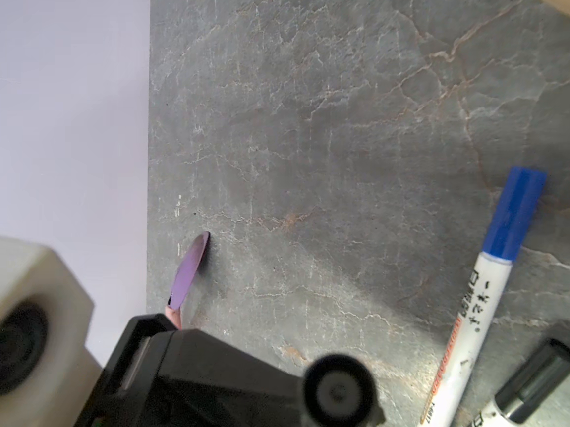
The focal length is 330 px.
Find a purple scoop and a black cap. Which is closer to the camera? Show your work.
Purple scoop: pixel (187, 269), depth ≈ 38.5 cm
Black cap: pixel (541, 374), depth ≈ 12.6 cm
Comparison: 12.6 < 38.5
Closer to the camera: black cap
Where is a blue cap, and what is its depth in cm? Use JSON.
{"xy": [524, 183], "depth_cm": 12.8}
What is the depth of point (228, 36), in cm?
31.8
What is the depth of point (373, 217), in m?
0.200
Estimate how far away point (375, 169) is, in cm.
19.6
